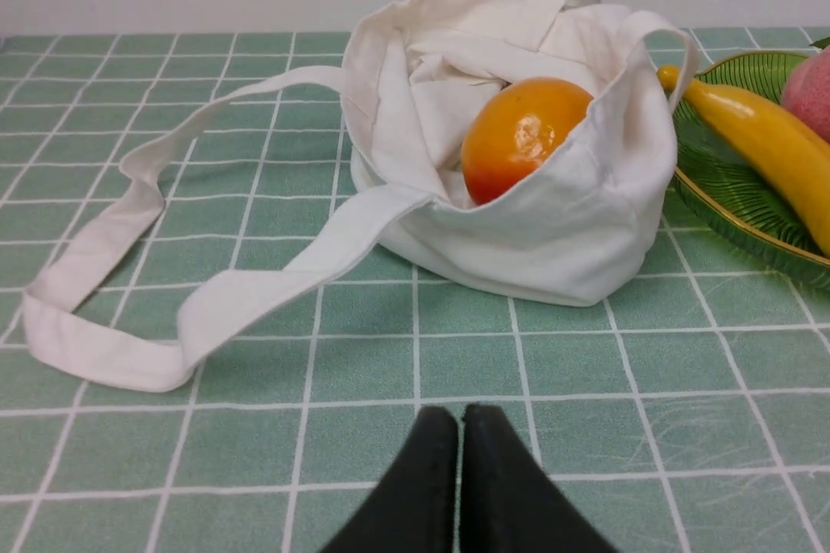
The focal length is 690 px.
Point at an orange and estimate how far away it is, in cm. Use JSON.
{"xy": [519, 134], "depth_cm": 32.9}
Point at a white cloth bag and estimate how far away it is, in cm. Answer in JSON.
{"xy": [549, 214], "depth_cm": 27.6}
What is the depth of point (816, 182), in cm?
34.6
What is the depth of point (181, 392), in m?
0.30
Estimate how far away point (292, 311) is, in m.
0.33
